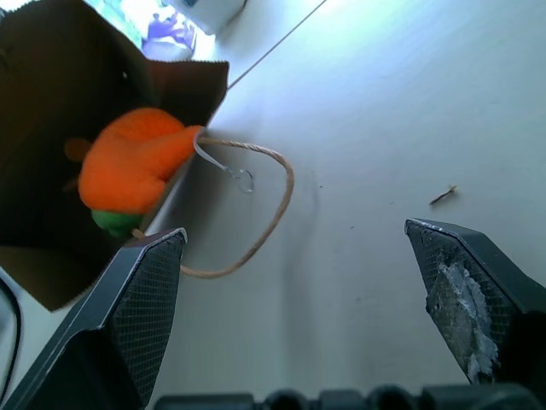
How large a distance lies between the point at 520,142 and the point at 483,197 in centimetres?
2.5

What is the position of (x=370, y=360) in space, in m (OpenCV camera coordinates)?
(0.038, 0.058, 0.125)

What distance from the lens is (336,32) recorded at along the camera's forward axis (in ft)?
0.804

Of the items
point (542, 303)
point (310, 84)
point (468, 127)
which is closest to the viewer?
point (542, 303)

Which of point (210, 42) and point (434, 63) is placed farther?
point (210, 42)

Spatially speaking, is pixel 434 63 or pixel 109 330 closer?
pixel 109 330

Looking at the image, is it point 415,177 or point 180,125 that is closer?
point 415,177

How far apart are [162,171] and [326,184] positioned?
0.362ft

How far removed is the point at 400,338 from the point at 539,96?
0.107 meters

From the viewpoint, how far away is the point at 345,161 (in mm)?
180

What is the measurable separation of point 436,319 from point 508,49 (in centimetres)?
13.2

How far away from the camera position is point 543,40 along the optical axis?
138 mm

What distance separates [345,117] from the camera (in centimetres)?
19.6

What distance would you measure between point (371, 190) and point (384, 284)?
4.7 centimetres

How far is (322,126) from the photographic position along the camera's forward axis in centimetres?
20.6

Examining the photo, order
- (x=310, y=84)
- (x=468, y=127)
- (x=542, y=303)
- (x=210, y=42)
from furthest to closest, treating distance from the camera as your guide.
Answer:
(x=210, y=42)
(x=310, y=84)
(x=468, y=127)
(x=542, y=303)

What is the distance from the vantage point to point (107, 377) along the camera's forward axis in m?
0.062

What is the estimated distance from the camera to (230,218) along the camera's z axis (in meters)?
0.228

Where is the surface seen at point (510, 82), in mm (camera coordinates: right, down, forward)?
(102, -52, 139)

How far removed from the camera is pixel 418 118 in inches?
6.39

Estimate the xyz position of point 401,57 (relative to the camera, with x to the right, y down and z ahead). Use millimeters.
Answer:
(75, -83, 188)

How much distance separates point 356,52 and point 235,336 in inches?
7.44

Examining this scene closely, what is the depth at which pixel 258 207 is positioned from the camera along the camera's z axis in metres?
0.211
